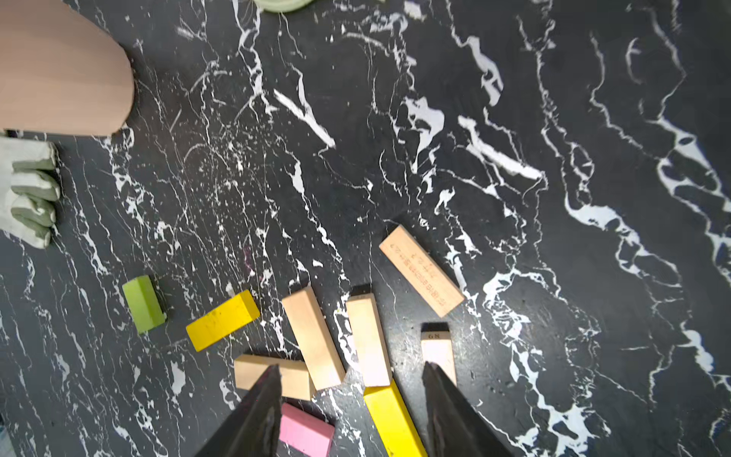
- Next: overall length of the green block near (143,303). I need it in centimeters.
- about 6.0 centimetres
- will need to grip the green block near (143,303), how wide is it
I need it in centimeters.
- about 3.8 centimetres
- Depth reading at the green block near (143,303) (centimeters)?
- about 30.9 centimetres
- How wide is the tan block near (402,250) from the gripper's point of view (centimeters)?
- about 2.6 centimetres
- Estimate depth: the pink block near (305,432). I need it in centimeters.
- about 25.7 centimetres
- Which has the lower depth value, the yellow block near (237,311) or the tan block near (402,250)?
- the tan block
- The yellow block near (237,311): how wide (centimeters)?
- about 3.0 centimetres
